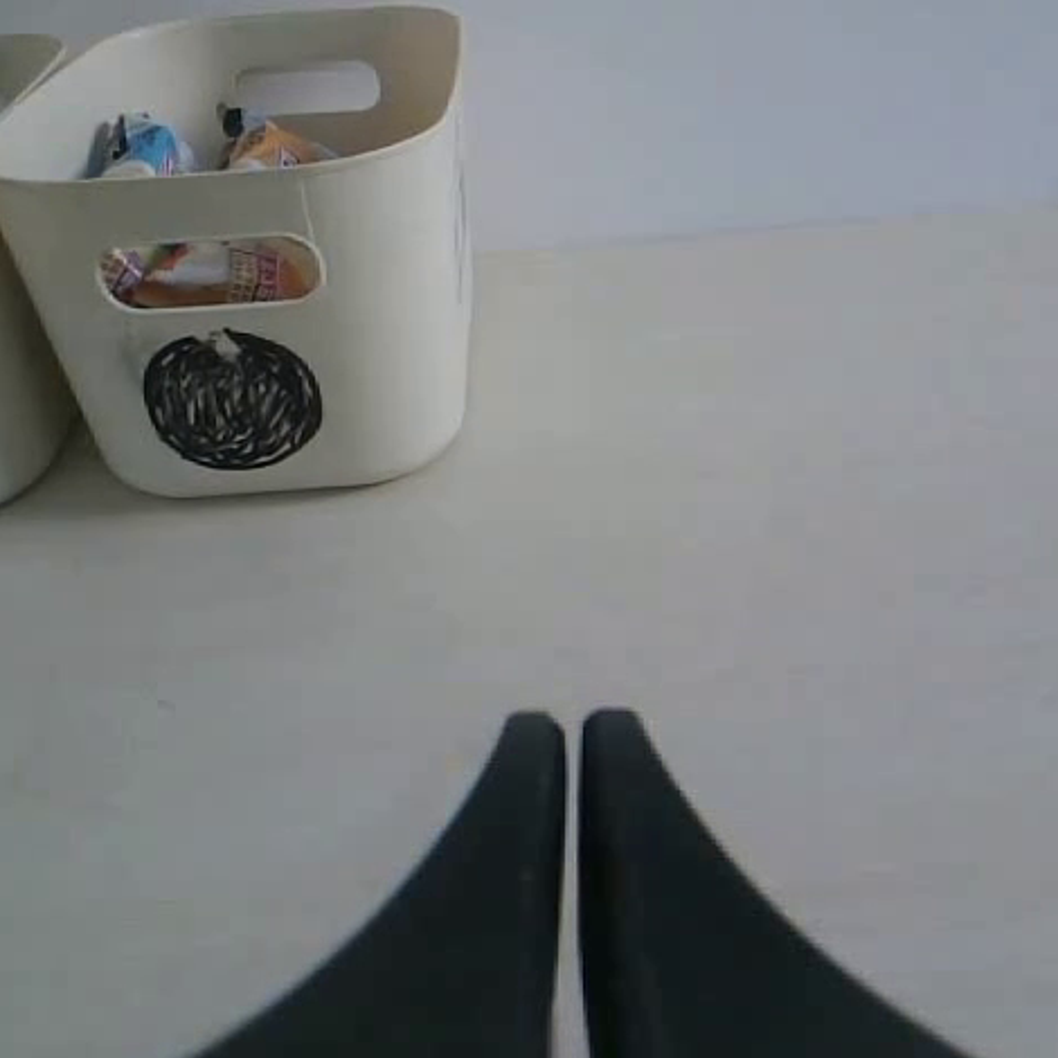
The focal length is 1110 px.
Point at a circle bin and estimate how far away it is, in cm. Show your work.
Position in the image: (332, 386)
Endpoints: (20, 270), (464, 238)
Apparent size = √((464 - 20)² + (270 - 238)²) = 445 px
Actual size ≈ 16.6 cm
Depth = focal length · actual size / apparent size = 1110 · 16.6 / 445 = 41.4 cm
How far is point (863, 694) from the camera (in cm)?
36.1
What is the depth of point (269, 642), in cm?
39.7
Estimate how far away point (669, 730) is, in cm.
35.3
